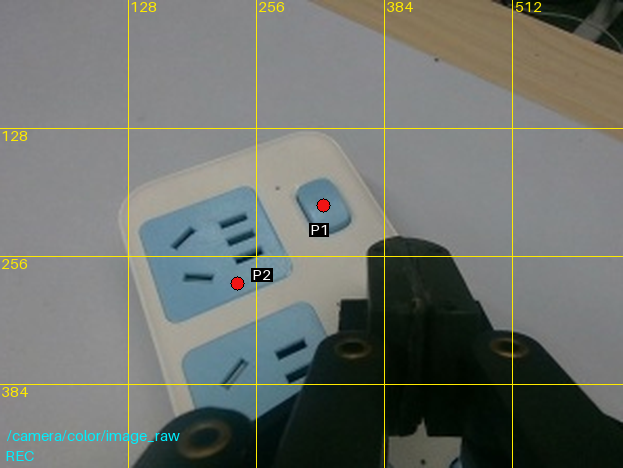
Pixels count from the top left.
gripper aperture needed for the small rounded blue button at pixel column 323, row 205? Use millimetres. 13
